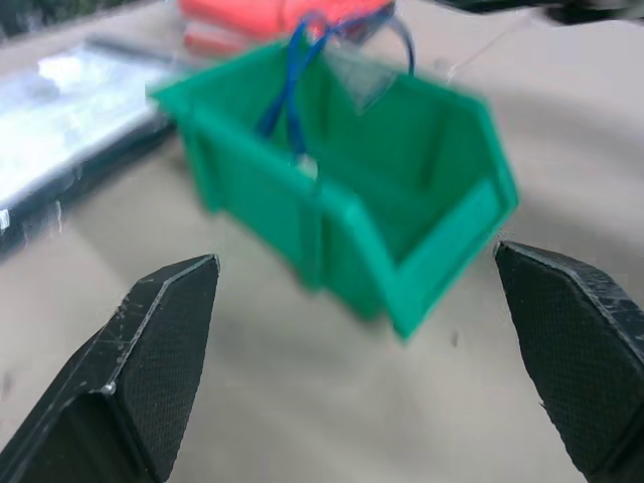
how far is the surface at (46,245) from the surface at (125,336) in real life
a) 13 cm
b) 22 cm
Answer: b
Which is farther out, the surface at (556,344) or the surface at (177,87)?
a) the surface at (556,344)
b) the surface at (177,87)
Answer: b
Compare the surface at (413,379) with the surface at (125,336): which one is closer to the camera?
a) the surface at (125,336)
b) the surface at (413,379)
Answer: a
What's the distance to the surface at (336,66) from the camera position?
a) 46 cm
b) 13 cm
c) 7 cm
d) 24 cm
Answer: d
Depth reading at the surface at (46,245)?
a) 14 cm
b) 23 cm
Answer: b
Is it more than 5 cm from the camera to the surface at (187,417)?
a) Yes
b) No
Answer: a
